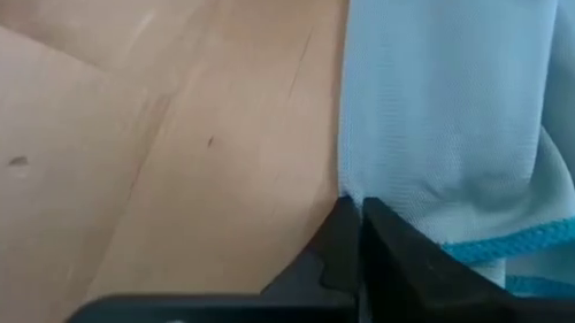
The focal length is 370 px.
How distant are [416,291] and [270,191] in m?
0.05

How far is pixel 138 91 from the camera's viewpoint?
0.10 meters

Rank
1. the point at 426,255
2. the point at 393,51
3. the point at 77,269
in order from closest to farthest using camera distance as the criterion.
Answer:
the point at 426,255, the point at 77,269, the point at 393,51

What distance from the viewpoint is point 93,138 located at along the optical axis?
9.3 cm

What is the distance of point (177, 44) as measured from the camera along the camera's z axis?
0.10 meters

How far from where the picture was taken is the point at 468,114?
0.365 feet

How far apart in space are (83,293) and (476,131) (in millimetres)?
115

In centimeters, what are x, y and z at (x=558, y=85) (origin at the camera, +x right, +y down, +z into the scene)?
(9.4, -2.6, 12.2)

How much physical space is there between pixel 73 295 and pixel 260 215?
0.155 ft

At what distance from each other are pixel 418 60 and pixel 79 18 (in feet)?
0.30

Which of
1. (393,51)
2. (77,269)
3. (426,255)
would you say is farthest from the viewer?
(393,51)

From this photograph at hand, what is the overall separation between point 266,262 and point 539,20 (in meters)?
0.12

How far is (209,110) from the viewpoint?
9.9 cm

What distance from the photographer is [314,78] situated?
0.11 meters

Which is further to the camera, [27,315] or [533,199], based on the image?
[533,199]

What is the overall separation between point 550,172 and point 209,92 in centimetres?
10.7

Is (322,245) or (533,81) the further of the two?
(533,81)

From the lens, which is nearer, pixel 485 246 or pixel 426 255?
pixel 426 255

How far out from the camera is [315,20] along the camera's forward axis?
10.7cm

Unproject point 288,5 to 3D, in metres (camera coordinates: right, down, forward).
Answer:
(0.000, -0.044, 0.106)

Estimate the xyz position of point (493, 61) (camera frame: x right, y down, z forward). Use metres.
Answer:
(0.065, -0.032, 0.113)

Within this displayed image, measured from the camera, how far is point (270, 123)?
10.3cm

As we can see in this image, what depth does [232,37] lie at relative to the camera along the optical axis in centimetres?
10.2
